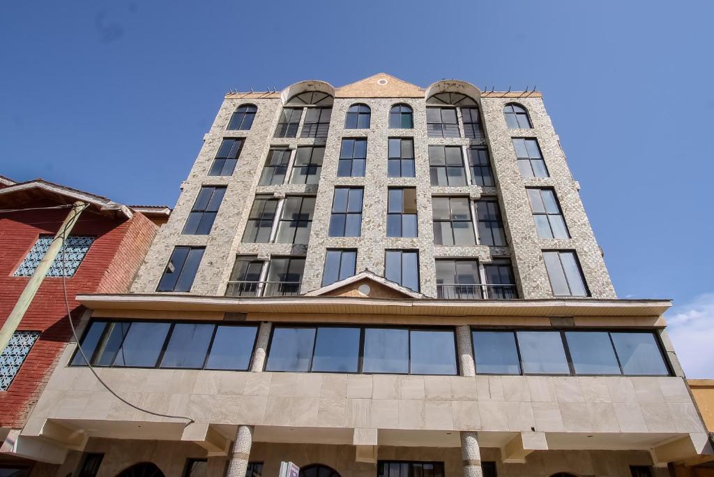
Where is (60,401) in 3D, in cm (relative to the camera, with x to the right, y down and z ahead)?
(-1006, 551, 1372)

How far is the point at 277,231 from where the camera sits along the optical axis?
2153cm

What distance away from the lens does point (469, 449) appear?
1250 cm

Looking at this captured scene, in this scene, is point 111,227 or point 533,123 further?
point 533,123

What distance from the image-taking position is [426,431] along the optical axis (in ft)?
42.2

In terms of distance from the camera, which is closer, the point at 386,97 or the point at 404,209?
the point at 404,209

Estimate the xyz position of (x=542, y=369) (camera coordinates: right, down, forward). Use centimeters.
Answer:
(639, 448, 1391)

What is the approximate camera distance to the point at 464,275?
19.4 m

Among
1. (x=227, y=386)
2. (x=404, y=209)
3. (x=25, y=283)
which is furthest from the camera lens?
(x=404, y=209)

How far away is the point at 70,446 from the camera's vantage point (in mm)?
14422

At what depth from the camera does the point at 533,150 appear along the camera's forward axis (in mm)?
23406

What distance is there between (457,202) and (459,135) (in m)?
5.55

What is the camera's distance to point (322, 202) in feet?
70.0

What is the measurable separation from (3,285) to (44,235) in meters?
2.67

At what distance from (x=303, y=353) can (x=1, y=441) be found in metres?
10.6

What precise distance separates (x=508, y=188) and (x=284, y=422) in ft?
51.8

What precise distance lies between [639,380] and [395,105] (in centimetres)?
1991

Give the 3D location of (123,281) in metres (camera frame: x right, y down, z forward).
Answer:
(-10.28, 1.90, 17.83)

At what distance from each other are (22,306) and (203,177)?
48.4 feet

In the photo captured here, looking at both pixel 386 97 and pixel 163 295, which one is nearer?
pixel 163 295

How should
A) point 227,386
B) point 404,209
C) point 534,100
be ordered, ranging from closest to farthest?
1. point 227,386
2. point 404,209
3. point 534,100

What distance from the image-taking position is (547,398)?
519 inches

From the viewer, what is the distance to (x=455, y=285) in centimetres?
1894
